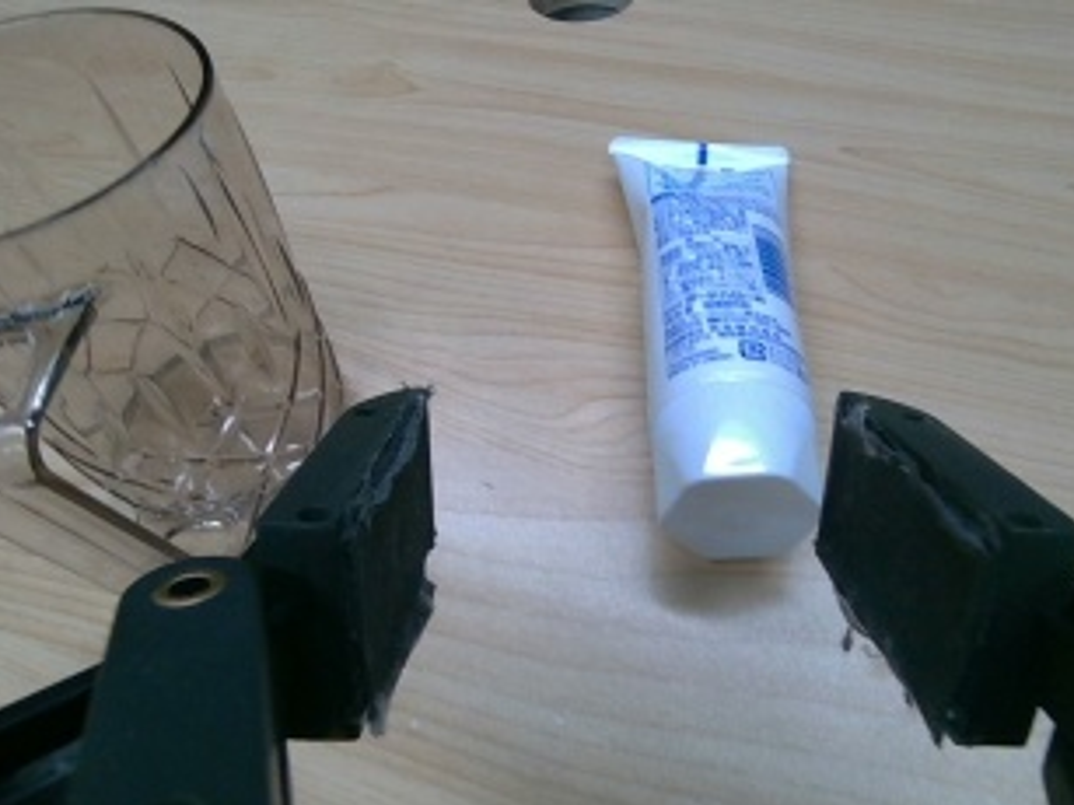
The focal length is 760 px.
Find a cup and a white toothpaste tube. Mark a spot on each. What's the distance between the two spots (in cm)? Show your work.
Cup: at (54, 232), depth ≈ 12.3 cm
White toothpaste tube: at (732, 432), depth ≈ 16.2 cm
Gap across the image ≈ 12.4 cm
Depth gap = 16.2 - 12.3 = 3.9 cm
Total distance = sqrt(gap across the image^2 + depth gap^2) = sqrt(12.4^2 + 3.9^2) = 13.0 cm
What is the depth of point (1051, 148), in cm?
26.8
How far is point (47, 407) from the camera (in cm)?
12.3
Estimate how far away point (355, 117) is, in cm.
30.6
